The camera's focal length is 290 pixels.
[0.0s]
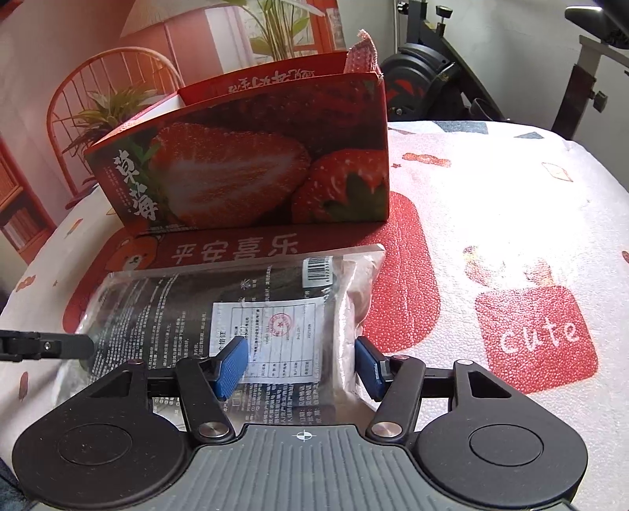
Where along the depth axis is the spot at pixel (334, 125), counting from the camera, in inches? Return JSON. {"value_in": 7.5}
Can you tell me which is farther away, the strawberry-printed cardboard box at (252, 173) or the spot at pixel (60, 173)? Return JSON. {"value": "spot at pixel (60, 173)"}
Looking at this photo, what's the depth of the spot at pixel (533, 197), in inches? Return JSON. {"value_in": 9.1}
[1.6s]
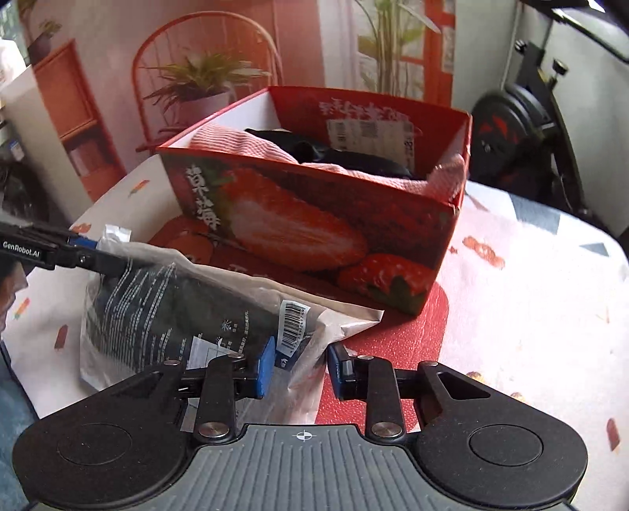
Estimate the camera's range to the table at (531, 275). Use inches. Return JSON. {"value_in": 10.7}
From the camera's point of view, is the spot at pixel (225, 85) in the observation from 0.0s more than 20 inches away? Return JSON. {"value": false}
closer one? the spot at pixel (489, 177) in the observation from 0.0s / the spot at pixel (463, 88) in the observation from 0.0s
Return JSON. {"value": "spot at pixel (489, 177) in the observation from 0.0s"}
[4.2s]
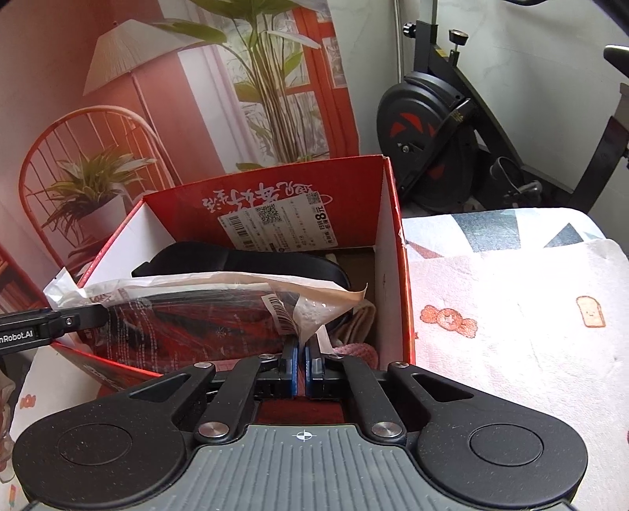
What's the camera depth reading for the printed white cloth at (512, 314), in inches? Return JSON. {"value_in": 9.7}
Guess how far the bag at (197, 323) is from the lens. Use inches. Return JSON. {"value_in": 6.3}
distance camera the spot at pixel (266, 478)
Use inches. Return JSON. {"value_in": 1.7}
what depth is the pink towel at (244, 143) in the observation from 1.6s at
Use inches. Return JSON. {"value_in": 11.5}
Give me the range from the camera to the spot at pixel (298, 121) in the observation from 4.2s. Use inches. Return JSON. {"value_in": 26.8}
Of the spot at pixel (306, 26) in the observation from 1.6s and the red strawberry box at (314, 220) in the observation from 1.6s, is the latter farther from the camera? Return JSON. {"value": false}
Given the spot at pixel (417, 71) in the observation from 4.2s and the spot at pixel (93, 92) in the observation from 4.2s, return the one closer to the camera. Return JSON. {"value": "spot at pixel (93, 92) in the observation from 4.2s"}
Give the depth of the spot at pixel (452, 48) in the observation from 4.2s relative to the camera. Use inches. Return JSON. {"value_in": 21.5}
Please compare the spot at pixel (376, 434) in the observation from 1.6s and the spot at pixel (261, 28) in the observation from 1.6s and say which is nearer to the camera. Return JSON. {"value": "spot at pixel (376, 434) in the observation from 1.6s"}
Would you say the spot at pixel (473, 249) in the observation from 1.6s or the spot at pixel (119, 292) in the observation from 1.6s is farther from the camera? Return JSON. {"value": "spot at pixel (473, 249) in the observation from 1.6s"}
